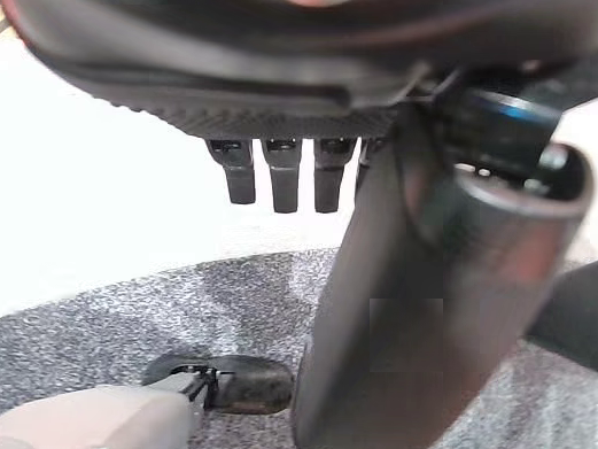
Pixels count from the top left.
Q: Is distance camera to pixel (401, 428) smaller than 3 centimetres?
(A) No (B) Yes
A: (A) No
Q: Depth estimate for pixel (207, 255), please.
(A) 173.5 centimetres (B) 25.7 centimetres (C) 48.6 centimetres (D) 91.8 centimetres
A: (C) 48.6 centimetres
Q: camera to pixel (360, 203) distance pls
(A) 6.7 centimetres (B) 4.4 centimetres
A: (A) 6.7 centimetres
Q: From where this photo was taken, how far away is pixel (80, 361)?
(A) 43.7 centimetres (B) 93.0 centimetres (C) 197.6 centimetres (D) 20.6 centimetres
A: (A) 43.7 centimetres
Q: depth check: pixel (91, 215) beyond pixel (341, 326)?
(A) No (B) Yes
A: (B) Yes
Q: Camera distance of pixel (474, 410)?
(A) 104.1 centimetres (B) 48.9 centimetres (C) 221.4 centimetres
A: (B) 48.9 centimetres
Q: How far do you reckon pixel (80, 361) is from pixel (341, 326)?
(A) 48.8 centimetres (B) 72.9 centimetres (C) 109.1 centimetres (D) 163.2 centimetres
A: (A) 48.8 centimetres
